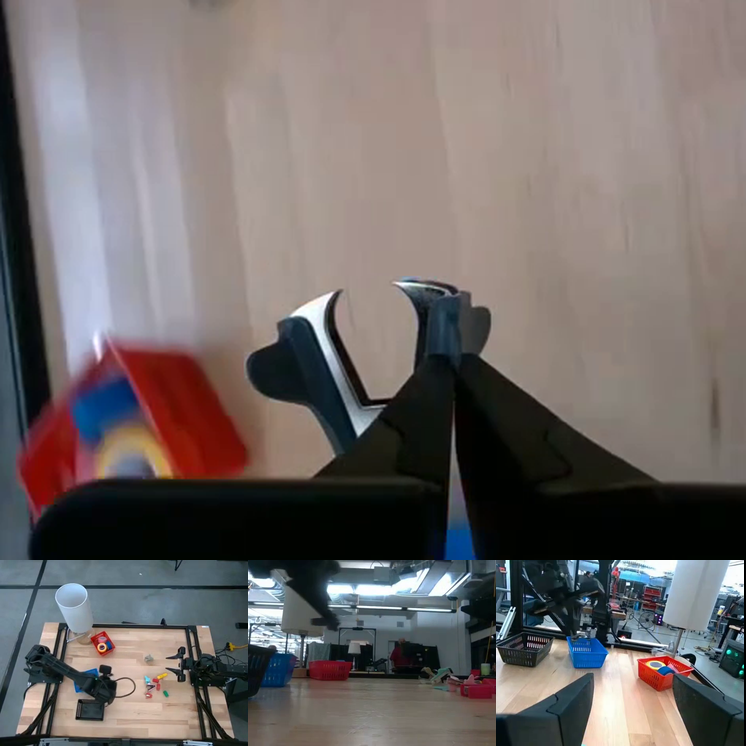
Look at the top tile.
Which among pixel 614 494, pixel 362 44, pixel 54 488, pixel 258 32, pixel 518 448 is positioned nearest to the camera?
pixel 614 494

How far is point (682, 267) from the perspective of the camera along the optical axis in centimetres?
20.0

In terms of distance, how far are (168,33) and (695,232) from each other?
0.340 m

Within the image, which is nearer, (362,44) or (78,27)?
(362,44)

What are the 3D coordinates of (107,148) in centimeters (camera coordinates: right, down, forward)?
(-19.6, -9.7, 39.0)

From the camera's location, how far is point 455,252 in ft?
0.824

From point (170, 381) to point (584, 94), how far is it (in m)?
0.271

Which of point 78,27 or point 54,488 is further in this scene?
point 78,27

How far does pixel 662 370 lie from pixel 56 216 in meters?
0.445

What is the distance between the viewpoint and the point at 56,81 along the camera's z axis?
1.380ft

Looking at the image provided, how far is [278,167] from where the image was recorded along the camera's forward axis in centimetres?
30.7

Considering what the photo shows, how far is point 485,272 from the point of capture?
0.799ft

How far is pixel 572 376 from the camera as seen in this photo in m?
0.224

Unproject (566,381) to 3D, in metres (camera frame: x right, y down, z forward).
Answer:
(0.087, 0.046, 0.225)

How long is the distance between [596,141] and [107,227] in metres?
0.345

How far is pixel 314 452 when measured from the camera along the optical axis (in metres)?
0.300

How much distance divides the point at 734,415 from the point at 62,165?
1.552 ft

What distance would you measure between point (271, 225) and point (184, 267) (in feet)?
0.264

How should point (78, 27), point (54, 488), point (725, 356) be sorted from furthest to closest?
1. point (78, 27)
2. point (54, 488)
3. point (725, 356)

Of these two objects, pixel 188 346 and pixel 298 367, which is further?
pixel 188 346

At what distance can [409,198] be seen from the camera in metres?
0.263

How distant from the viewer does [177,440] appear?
286 millimetres

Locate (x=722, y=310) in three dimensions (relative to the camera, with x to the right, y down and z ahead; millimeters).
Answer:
(138, 12, 193)
